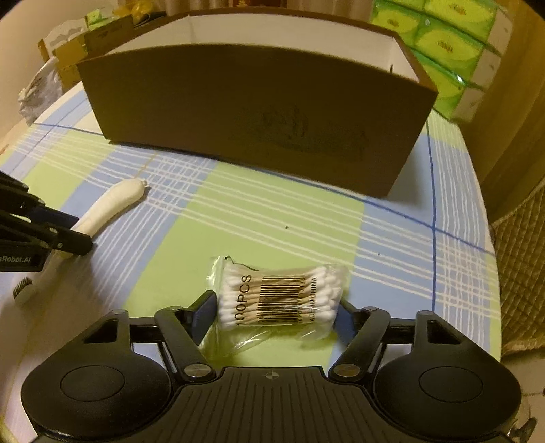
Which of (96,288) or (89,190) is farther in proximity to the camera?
(89,190)

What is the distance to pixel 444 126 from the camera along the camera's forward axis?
0.300 meters

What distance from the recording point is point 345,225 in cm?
20.1

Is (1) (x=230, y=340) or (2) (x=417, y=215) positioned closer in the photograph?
(1) (x=230, y=340)

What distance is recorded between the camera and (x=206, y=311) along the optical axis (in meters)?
0.114

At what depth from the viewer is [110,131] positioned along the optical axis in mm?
233

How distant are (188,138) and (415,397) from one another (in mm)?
249

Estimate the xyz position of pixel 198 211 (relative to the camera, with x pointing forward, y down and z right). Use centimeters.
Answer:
(20.5, -2.1, -5.9)

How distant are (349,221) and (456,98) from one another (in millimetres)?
307

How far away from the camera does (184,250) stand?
0.611 ft

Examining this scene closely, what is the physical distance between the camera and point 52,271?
0.167m

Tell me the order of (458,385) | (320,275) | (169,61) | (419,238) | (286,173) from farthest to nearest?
(286,173)
(419,238)
(169,61)
(320,275)
(458,385)

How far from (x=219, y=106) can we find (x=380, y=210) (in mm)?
162

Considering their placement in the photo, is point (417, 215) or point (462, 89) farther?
point (462, 89)

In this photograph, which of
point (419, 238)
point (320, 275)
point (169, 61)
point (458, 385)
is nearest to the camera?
point (458, 385)

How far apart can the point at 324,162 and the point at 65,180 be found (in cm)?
29.5

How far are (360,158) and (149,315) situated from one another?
0.197m

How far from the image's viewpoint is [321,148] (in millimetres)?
191

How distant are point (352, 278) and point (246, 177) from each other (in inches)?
4.96

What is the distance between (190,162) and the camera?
23.6 centimetres

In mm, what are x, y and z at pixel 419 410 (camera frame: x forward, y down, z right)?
(38, 38, 32)

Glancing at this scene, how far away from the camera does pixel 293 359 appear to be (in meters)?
0.148

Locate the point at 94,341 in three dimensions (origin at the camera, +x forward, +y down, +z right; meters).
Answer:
(0.064, 0.035, -0.058)
